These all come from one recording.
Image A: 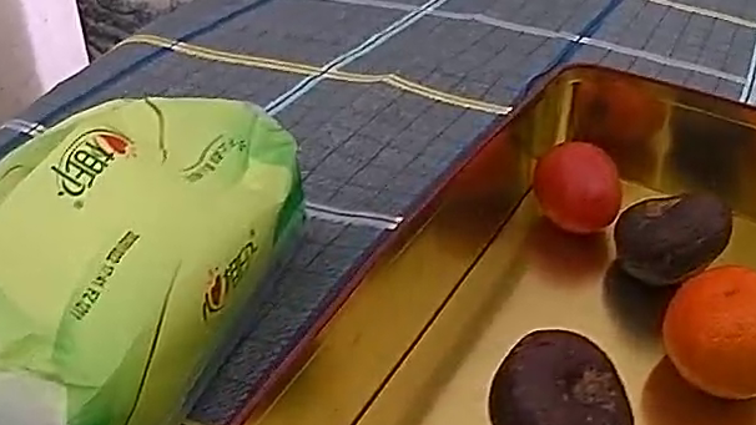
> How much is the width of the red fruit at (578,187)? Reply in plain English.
Around 33 mm across.
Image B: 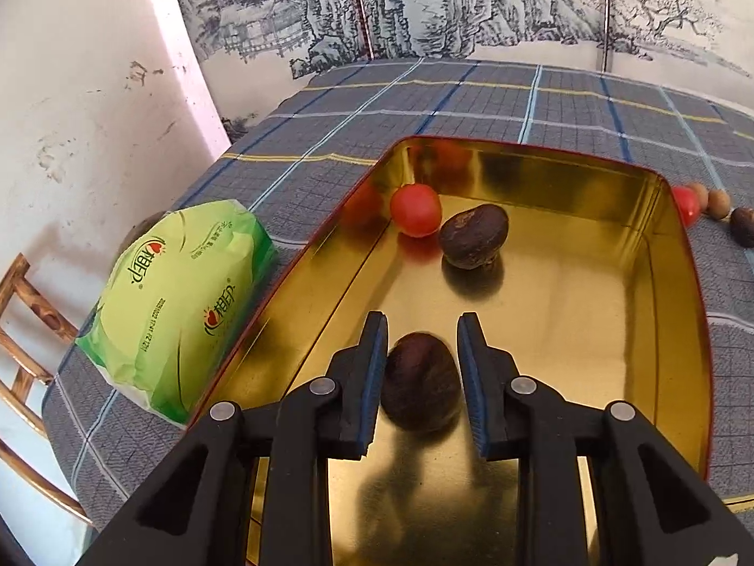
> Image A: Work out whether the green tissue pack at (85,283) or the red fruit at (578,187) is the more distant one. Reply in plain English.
The red fruit, it's more distant.
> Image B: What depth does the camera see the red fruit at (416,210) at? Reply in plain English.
It's roughly 200 mm from the lens.
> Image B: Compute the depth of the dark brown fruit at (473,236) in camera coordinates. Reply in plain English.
Somewhere near 178 mm.
